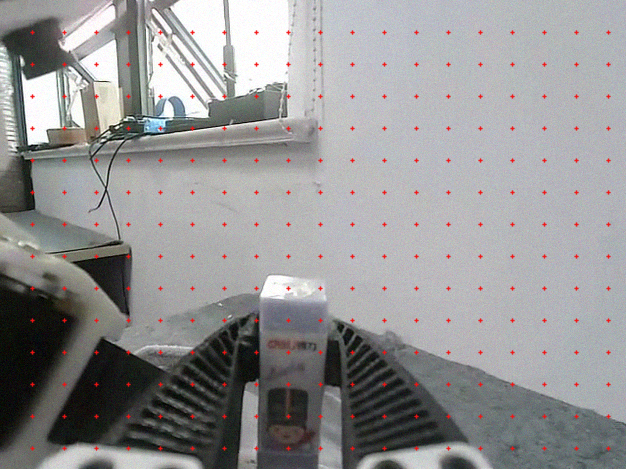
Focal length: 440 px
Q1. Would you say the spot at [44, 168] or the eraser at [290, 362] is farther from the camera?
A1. the spot at [44, 168]

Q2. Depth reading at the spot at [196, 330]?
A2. 0.590m

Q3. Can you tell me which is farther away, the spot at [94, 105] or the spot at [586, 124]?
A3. the spot at [94, 105]

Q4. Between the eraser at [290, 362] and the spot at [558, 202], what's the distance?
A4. 0.378m

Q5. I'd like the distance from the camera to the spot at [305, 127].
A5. 0.608m

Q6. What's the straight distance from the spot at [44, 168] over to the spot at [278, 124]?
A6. 1.696m

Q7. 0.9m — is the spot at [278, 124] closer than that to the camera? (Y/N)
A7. Y

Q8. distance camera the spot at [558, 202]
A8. 0.411m

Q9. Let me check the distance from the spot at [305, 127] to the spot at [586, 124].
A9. 0.341m

